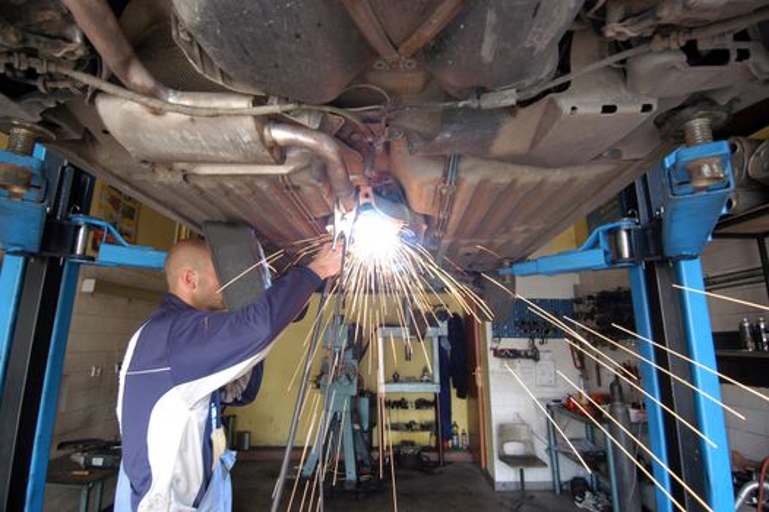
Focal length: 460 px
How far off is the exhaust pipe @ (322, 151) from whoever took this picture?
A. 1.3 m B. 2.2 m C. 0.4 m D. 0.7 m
A
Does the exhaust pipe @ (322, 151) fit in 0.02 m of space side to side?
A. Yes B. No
B
